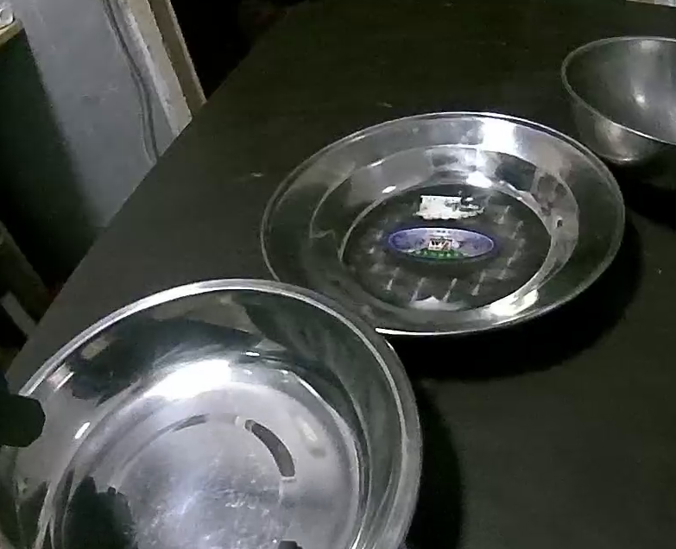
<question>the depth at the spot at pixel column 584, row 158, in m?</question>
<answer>0.284 m</answer>
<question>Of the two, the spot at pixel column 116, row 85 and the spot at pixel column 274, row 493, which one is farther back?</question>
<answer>The spot at pixel column 116, row 85</answer>
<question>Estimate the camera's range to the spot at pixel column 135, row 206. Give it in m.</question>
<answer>0.380 m</answer>
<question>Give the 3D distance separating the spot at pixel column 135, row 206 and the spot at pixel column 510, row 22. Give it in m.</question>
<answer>0.325 m</answer>
